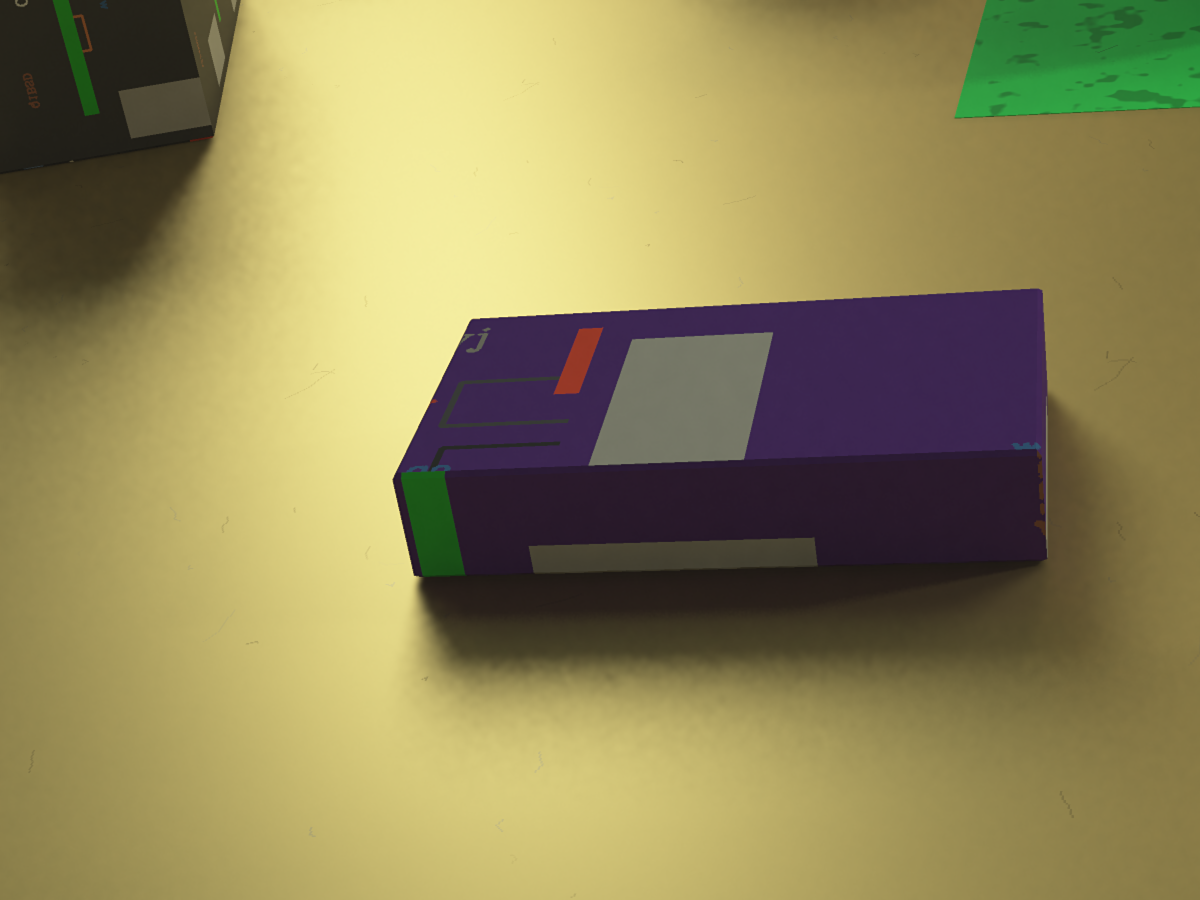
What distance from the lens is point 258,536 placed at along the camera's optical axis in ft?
1.257

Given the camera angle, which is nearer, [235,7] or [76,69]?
[76,69]

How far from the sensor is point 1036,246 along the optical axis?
0.438 m

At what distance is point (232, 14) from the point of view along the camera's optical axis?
0.641 metres

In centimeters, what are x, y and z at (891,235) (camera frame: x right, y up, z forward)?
(6.1, 4.5, 45.3)

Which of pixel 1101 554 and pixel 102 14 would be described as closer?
pixel 1101 554

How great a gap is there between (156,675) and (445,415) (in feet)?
0.212

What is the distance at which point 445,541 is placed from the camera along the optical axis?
0.358 metres

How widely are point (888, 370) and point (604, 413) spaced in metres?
0.047

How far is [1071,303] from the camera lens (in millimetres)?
414

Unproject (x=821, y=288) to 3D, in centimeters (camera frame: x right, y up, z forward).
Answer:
(4.4, 3.2, 43.6)

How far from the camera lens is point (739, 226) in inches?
18.41

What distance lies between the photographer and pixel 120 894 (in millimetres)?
303

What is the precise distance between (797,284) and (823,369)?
0.259ft

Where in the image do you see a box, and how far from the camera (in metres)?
(736,438), 0.347 metres

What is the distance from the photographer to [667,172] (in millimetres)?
500

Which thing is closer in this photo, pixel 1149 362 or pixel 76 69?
pixel 1149 362

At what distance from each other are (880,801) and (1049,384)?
0.118m
